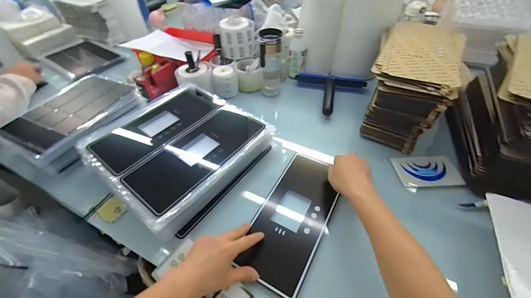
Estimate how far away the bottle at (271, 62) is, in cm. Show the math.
Opposite edges: (270, 28), (270, 97)
Physical size ≈ 20.1 cm
Apparent size = 97 − 28 = 69 px
Focal length ≈ 240 px
Depth = focal length × physical size ÷ apparent size = 240 × 20.1 ÷ 69 = 69.9 cm
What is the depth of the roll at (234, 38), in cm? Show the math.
Opposite edges: (236, 15), (236, 60)
Physical size ≈ 14.0 cm
Apparent size = 60 − 15 = 45 px
Depth = focal length × physical size ÷ apparent size = 240 × 14.0 ÷ 45 = 74.7 cm
